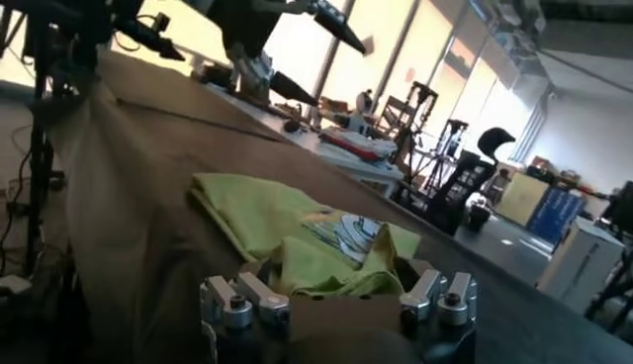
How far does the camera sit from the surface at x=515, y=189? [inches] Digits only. 247
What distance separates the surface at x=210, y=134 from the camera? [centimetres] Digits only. 73
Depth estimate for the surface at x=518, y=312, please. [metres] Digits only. 0.44
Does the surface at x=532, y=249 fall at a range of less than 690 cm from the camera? yes
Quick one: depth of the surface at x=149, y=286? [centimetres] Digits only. 24
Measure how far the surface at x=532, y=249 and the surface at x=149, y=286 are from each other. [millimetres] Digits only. 5841
